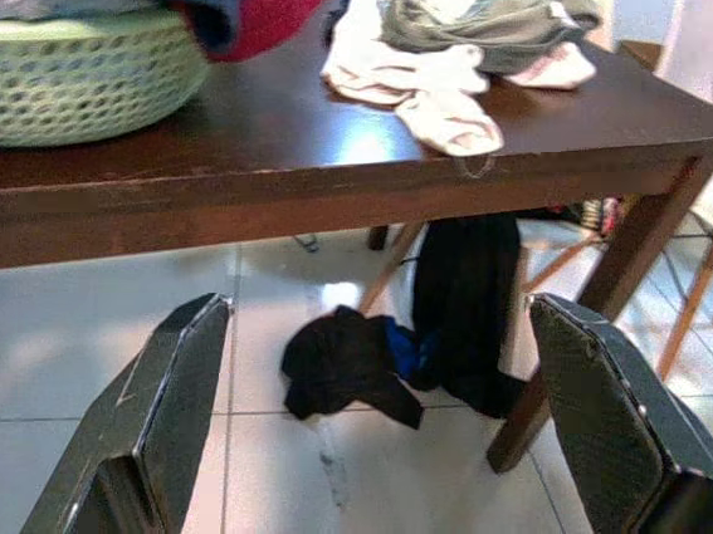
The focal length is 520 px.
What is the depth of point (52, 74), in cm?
27.4
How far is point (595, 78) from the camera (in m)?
0.578
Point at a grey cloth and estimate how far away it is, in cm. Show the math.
Pixel: (517, 24)
Opposite edges: (382, 29), (587, 31)
Span in pixels = √((587 - 382)² + (31 - 29)²) = 205 px
True span ≈ 21.7 cm
Distance = focal length × true span / span in pixels = 520 × 21.7 / 205 = 55.0 cm
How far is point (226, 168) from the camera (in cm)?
34.3
